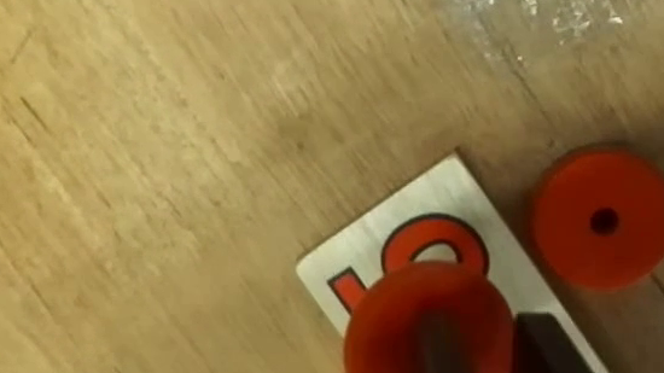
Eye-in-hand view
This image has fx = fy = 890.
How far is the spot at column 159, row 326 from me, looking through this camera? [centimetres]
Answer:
26cm
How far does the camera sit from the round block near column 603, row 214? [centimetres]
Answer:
23cm
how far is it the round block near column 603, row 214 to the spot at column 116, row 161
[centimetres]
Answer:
13cm
